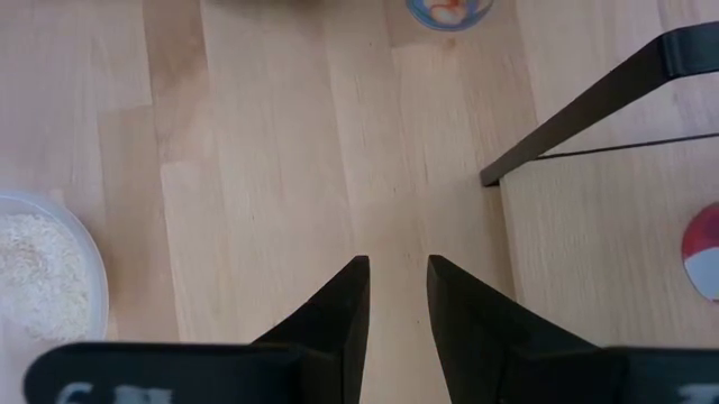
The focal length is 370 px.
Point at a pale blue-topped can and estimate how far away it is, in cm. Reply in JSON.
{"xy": [435, 16], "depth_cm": 25.9}
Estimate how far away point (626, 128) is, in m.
0.25
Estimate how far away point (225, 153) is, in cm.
27.3
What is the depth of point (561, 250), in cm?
20.6
